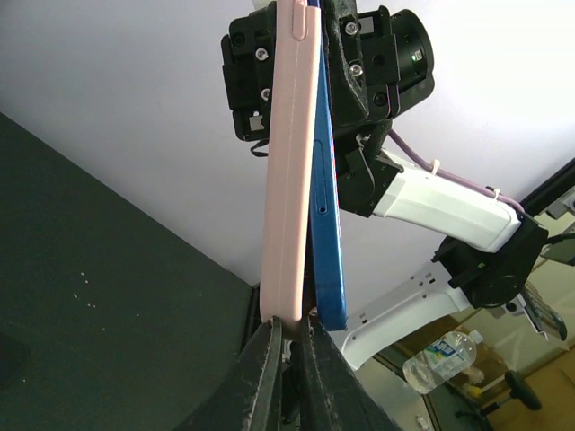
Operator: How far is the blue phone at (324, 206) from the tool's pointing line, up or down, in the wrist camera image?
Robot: up 3.1 centimeters
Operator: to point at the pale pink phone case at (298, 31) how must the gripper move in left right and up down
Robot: right 0.1 centimeters, up 7.5 centimeters
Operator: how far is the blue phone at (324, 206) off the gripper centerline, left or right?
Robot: right 0.9 centimeters
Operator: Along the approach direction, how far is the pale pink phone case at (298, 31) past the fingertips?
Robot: 2.7 centimeters
